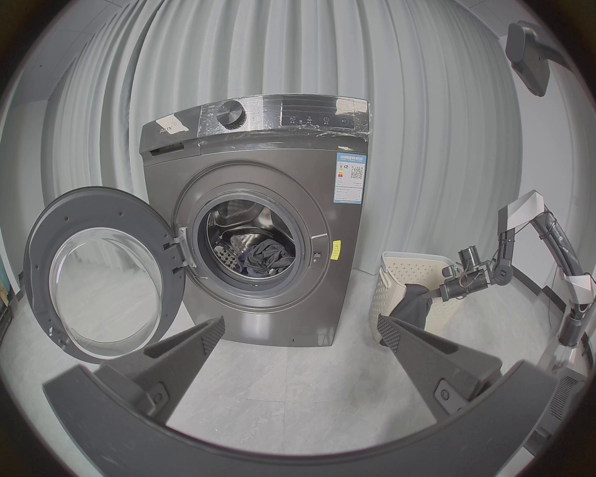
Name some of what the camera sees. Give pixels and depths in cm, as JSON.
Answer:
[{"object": "washing machine", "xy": [260, 149], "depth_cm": 31.4}]

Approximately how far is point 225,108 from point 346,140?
0.268 metres

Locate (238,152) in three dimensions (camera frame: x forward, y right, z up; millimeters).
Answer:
(316, -130, 187)

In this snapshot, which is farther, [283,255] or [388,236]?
[388,236]

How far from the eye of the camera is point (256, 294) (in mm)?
486

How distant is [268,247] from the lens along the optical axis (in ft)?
2.050

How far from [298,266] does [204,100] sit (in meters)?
0.991

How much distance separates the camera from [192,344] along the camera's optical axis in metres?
0.062

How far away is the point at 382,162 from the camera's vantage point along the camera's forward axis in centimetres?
81.8

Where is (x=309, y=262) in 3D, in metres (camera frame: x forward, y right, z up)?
(0.434, 0.032, -0.067)

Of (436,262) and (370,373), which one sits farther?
(436,262)

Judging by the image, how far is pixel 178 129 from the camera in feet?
0.937

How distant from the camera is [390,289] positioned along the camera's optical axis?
0.530 m

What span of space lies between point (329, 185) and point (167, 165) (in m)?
0.413

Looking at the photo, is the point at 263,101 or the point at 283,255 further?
the point at 283,255

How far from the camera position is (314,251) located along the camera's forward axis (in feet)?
1.375

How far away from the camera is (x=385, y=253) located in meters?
0.670

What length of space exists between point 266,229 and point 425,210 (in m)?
1.019
